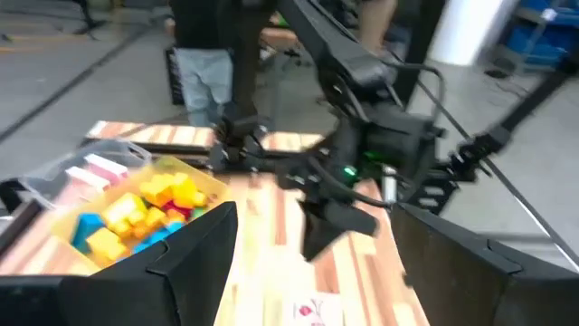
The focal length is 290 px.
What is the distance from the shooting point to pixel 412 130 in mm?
312

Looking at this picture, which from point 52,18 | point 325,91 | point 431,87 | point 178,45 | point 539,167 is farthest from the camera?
point 52,18

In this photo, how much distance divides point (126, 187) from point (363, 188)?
530 millimetres

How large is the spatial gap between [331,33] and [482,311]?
363 millimetres

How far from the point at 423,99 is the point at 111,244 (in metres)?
3.390

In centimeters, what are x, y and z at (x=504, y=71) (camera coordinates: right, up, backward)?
(308.3, 136.9, -419.5)

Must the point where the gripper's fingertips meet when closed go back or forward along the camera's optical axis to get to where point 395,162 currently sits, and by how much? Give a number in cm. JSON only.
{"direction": "forward", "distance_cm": 21.8}

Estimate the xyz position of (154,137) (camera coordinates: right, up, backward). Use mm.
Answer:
(-382, 80, -814)

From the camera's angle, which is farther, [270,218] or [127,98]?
[127,98]

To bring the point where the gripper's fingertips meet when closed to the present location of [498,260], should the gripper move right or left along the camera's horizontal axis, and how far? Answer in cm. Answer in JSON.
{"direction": "right", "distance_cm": 3.5}

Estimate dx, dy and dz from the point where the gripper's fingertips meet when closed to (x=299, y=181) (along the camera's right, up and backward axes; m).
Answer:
(0.000, 0.000, -0.246)

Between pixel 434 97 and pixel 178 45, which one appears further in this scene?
pixel 434 97

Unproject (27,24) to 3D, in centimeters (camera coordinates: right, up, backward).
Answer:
(-351.9, 187.8, -388.0)

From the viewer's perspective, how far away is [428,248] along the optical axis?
0.082 metres

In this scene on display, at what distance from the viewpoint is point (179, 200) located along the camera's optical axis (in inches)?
22.66

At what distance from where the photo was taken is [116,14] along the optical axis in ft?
14.856

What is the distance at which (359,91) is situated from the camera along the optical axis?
1.108ft

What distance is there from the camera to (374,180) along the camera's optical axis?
0.756m

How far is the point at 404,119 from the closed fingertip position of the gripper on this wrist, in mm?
249

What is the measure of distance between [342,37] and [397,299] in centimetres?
43.6

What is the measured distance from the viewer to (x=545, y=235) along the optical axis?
183.7cm

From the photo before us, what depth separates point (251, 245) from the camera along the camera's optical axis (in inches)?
22.33

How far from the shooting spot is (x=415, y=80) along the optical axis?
1.954ft

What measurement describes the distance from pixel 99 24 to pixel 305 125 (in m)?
3.774

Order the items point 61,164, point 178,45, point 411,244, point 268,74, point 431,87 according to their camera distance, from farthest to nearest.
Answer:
point 431,87
point 268,74
point 178,45
point 61,164
point 411,244

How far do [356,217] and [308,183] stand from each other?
0.073 metres

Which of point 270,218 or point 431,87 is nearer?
point 270,218
